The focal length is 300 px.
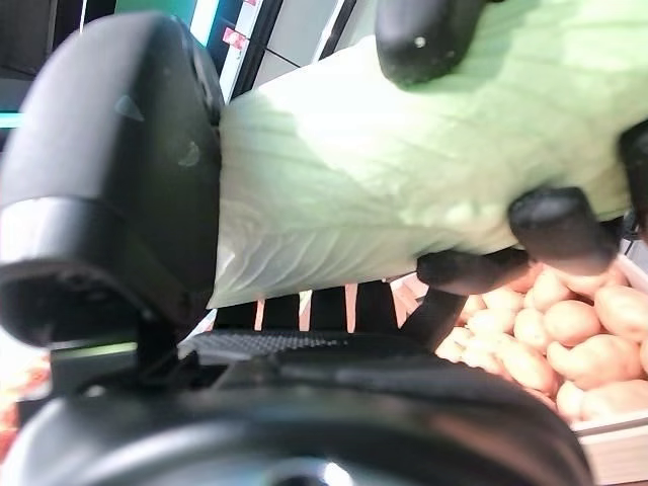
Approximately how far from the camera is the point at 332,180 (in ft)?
0.264

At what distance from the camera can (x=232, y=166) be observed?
81mm

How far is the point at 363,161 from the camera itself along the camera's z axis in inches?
3.11

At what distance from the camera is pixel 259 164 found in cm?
8.1

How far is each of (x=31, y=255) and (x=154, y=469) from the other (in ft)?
0.110

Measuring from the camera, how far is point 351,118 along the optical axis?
3.11 inches

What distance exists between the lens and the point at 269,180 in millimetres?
81

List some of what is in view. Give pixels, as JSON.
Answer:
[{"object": "cabbage", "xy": [405, 173]}]

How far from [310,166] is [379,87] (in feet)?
0.091

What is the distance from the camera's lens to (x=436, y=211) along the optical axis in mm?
84

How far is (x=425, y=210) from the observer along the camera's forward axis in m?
0.084

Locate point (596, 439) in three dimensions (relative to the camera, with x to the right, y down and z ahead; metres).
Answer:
(0.291, 0.192, 0.290)

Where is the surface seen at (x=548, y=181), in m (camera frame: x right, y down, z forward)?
(0.065, -0.016, 0.080)
